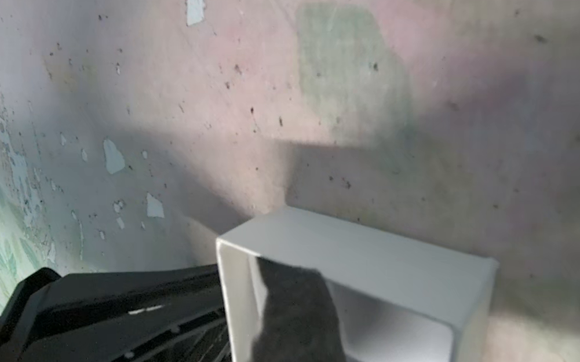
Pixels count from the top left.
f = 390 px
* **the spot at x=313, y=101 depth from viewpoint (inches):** 4.7
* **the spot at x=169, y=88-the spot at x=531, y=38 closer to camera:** spot at x=531, y=38
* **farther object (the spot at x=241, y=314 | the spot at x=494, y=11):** spot at x=241, y=314
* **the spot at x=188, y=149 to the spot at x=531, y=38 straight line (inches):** 5.0
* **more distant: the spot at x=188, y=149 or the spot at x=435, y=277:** spot at x=188, y=149
